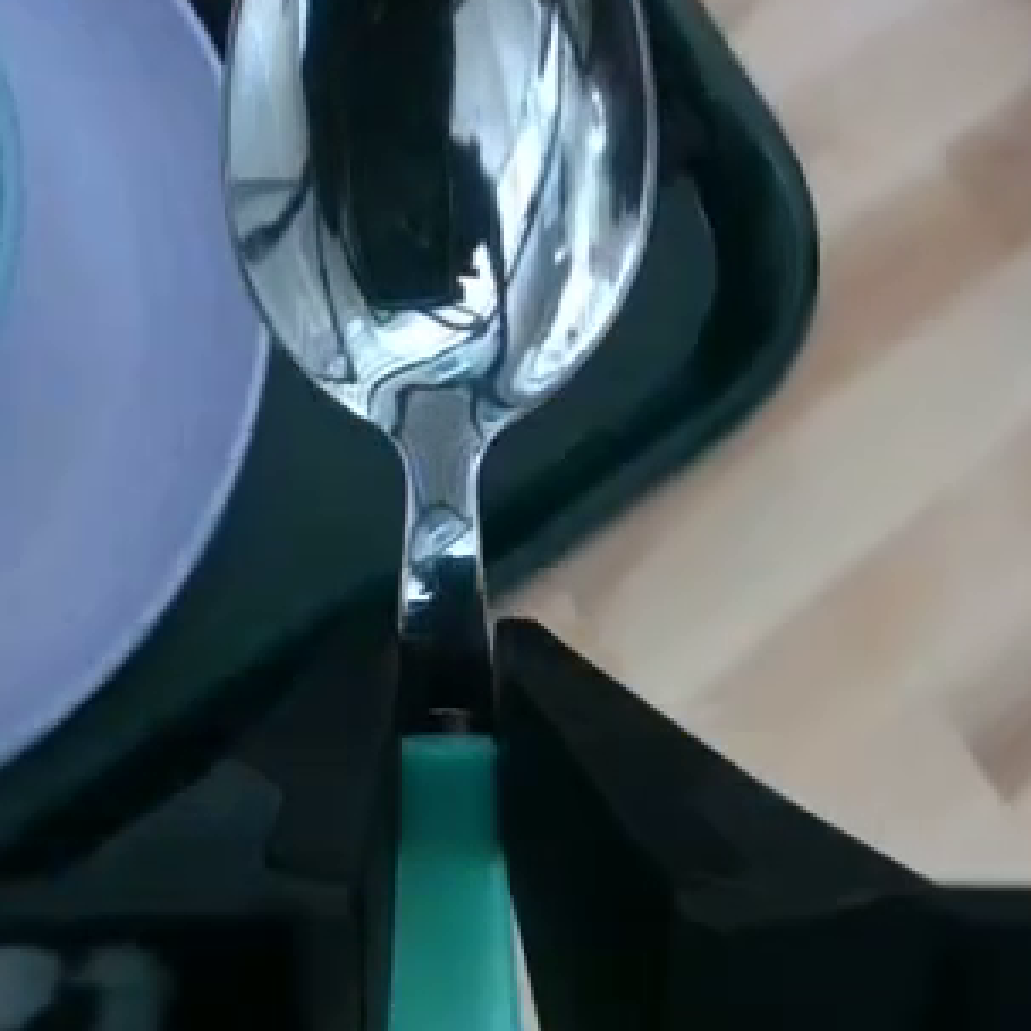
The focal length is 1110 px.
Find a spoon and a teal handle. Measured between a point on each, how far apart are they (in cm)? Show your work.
Spoon: at (440, 110), depth ≈ 10.5 cm
Teal handle: at (457, 985), depth ≈ 9.3 cm
Offset across the image ≈ 7.8 cm
Depth offset = 10.5 - 9.3 = 1.2 cm
Distance = √(offset across the image² + depth offset²) = √(7.8² + 1.2²) = 7.9 cm
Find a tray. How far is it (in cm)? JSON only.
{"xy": [682, 372], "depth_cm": 31.5}
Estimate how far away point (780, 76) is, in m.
0.343
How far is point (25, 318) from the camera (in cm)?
27.1
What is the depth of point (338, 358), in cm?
11.0
